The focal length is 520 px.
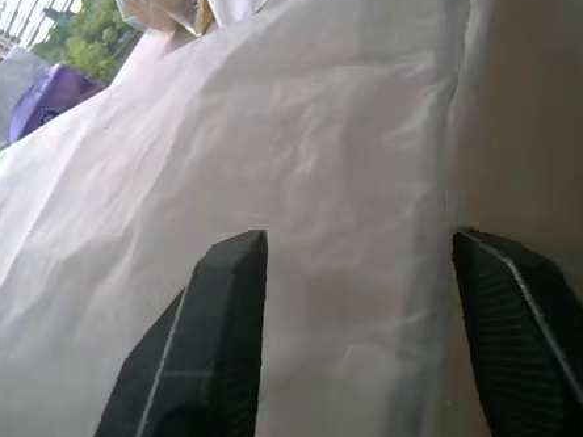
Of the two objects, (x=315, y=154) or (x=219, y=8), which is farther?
(x=219, y=8)

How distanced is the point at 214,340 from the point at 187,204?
0.075 m

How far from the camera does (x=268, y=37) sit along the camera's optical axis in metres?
0.152

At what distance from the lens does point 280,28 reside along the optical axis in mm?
152

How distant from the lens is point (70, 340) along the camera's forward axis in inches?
5.69

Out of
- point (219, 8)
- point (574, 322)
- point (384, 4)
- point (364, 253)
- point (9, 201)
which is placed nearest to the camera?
point (574, 322)

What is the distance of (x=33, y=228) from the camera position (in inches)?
7.69

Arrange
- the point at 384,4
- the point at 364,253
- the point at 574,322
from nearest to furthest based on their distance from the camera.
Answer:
1. the point at 574,322
2. the point at 364,253
3. the point at 384,4

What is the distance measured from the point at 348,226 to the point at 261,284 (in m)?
0.023

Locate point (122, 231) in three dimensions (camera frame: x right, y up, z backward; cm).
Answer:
(-4.7, -0.4, -14.5)

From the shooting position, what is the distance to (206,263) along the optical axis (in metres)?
0.085

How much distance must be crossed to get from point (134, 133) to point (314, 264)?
0.325ft

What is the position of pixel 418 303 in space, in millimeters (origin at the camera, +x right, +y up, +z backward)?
(22, -15, -91)

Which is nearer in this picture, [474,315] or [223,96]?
[474,315]

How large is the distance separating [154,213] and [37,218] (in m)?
0.082

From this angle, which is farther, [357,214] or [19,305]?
[19,305]

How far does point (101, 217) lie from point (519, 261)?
122mm

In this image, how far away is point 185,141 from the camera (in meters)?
0.145

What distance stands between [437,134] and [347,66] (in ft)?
0.111

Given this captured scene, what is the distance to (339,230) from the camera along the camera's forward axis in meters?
0.108

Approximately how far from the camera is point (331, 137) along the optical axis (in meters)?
0.121

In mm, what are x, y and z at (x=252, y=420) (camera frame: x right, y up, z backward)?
(-6, -29, -75)

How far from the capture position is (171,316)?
0.072 metres
